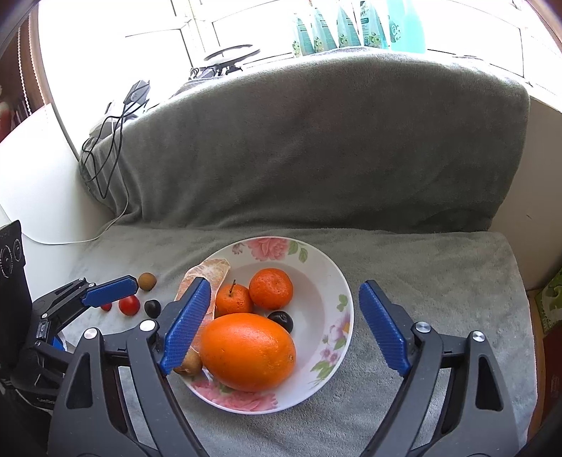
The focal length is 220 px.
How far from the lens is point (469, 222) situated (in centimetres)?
20.9

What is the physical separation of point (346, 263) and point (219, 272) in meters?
0.13

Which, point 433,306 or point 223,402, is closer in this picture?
point 223,402

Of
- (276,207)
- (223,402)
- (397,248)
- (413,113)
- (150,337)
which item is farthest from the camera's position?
(276,207)

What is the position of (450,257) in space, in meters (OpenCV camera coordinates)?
(0.187, 0.034, 0.188)

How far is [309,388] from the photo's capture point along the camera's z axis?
0.13 metres

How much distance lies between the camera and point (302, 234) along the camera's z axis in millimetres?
271

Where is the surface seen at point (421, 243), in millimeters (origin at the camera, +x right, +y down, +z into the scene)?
(161, 18, 214)

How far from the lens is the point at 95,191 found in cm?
40.0

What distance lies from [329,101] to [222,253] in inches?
7.71

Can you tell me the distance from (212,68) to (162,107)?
1.352 ft

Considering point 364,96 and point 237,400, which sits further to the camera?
point 364,96

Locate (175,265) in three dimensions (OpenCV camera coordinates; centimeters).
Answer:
(-15.4, 5.5, 29.0)

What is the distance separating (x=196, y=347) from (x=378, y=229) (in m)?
0.24

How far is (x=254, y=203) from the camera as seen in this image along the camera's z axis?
0.30 metres

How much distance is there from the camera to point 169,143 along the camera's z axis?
0.26 meters

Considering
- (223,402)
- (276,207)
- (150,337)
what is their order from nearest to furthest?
(150,337)
(223,402)
(276,207)

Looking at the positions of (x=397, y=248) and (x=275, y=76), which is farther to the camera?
(x=397, y=248)

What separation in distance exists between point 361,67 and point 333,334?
0.755ft

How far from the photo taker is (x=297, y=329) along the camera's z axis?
0.19 m

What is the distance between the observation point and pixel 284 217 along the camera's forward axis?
0.979 ft

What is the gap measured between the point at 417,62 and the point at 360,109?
3.07 inches

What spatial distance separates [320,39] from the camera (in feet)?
1.27
